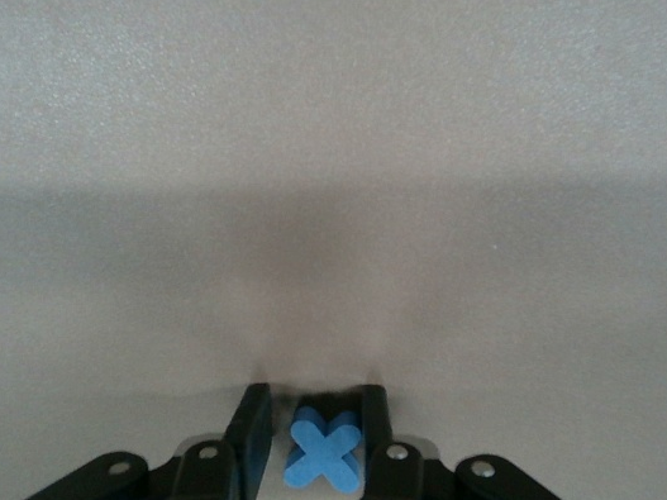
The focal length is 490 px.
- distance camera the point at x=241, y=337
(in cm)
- ~15.2 centimetres
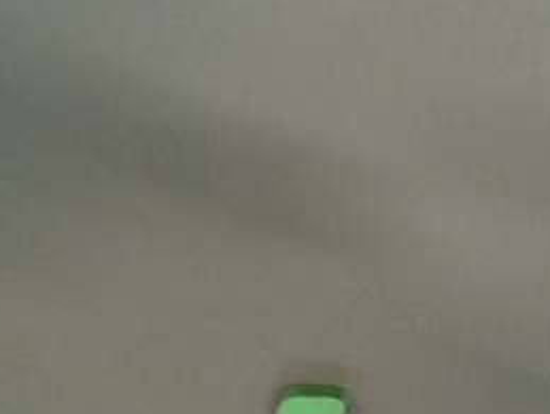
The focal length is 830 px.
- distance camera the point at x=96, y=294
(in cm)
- ~30.4 centimetres
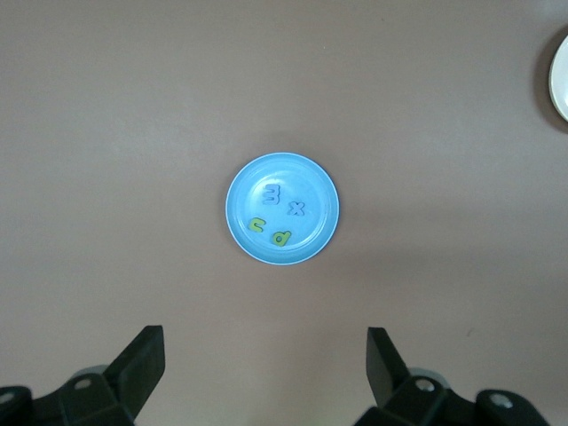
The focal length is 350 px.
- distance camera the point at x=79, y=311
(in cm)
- ~65.6 centimetres
